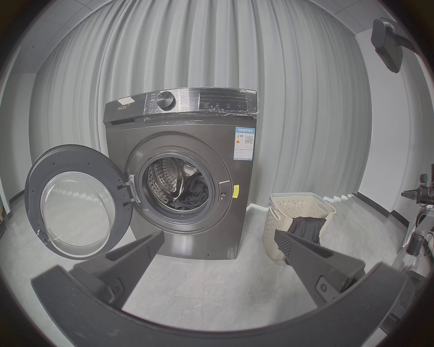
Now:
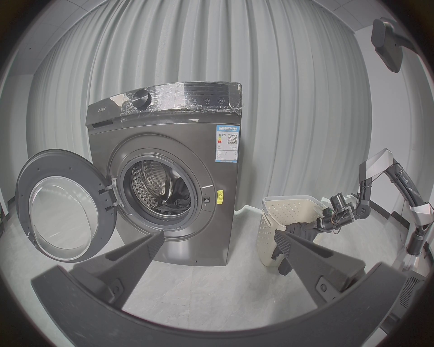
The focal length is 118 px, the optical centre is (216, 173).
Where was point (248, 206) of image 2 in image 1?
[253, 204]
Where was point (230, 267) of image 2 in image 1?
[239, 261]
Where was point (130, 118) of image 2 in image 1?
[154, 117]
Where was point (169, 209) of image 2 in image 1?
[183, 204]
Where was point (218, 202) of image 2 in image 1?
[233, 196]
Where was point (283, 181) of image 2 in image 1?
[287, 180]
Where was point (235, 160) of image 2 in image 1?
[250, 159]
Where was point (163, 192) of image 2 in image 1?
[173, 190]
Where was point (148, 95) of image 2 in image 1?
[173, 97]
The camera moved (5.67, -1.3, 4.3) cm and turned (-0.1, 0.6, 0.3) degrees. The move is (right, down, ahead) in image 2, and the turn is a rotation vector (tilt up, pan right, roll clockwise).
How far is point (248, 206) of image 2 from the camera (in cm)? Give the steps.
In image 1: (253, 204)
Lens distortion: small
Without the rotation = (253, 204) rotated by (0.1, -0.6, -0.3) degrees = (252, 203)
Shift in x = 252 - 248 = 4 px, too small to triangulate
Estimated depth ≈ 113.5 cm
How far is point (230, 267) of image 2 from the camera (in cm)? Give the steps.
In image 1: (239, 261)
Lens distortion: too large to triangulate
Estimated depth ≈ 55.9 cm
